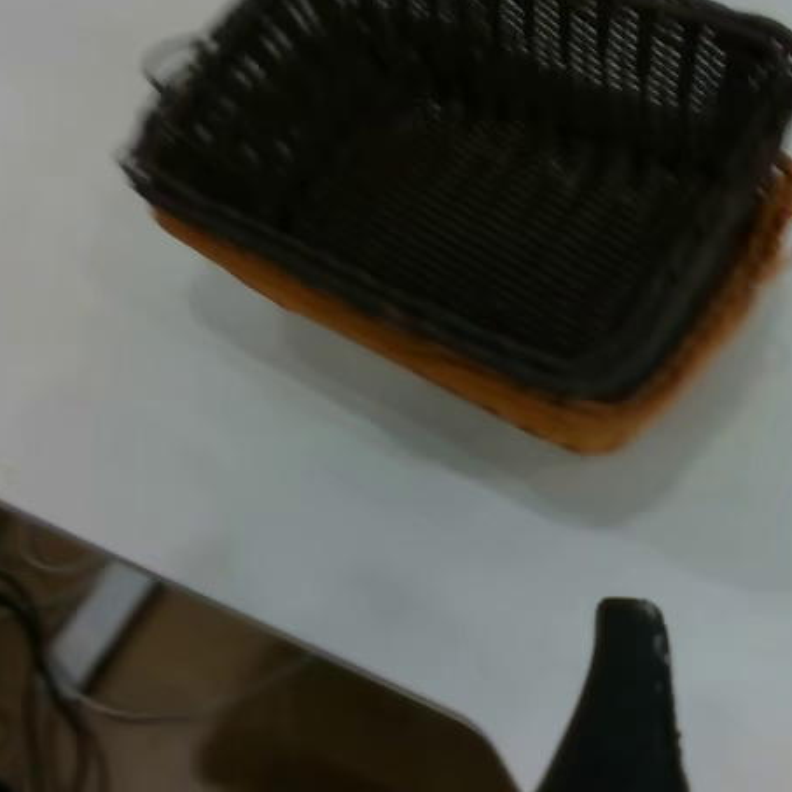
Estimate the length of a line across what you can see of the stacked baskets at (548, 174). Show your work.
Actual size ≈ 30.5 cm
Endpoints: (231, 11), (762, 284)
Size in the image = √((762 − 231)² + (284 − 11)²) = 597 px
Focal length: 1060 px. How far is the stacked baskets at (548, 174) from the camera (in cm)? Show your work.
Depth = focal length × actual size / size in the image = 1060 × 30.5 / 597 = 54.2 cm
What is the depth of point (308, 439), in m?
0.555
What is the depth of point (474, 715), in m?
0.476
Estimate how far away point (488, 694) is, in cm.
48.0
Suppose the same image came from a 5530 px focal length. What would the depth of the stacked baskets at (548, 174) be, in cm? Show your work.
Depth = focal length × actual size / size in the image = 5530 × 30.5 / 597 = 282.5 cm
